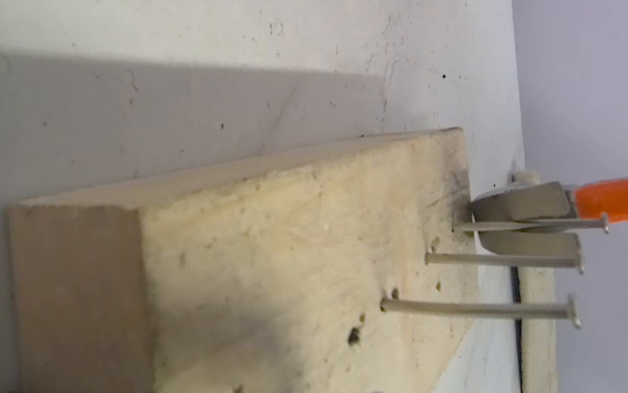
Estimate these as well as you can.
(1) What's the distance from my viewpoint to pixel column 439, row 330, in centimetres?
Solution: 20.5
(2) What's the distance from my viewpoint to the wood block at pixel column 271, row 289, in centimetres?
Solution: 10.1
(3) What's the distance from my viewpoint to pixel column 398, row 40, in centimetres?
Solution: 29.6
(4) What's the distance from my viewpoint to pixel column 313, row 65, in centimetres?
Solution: 20.3
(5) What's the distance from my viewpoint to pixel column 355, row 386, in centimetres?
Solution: 13.6
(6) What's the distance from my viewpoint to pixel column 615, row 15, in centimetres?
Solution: 70.2
